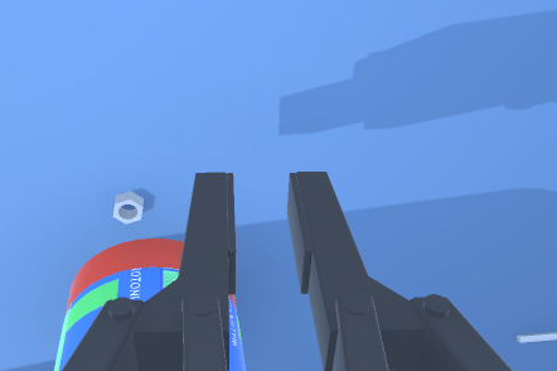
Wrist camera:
Prompt: What left-right and up-down translation of the end effector aligns it with the nut at (125,213), leaving depth alone (inches)? Return JSON. Positive means right and up.
Response: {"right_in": -1.8, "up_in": -1.2}

Prompt: please estimate depth for the nut at (125,213)
(in inches) Return JSON.
Response: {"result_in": 7.3}

Prompt: The gripper should point straight at the surface at (195,22). How far must it move in each in-plane direction (inches)? Return JSON. Positive means right and up.
Response: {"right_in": -0.7, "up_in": 1.5}

